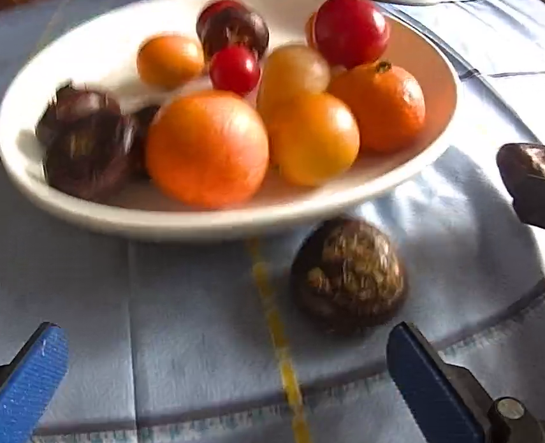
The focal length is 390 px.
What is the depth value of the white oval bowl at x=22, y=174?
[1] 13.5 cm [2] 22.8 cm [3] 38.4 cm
1
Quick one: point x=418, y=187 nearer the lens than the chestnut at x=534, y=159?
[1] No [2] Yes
1
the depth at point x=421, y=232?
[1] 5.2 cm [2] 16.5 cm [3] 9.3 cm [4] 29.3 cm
2
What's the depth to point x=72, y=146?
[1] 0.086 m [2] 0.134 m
2
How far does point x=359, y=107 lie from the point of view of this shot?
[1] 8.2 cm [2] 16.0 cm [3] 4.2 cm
2
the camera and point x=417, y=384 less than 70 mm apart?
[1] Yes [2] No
2
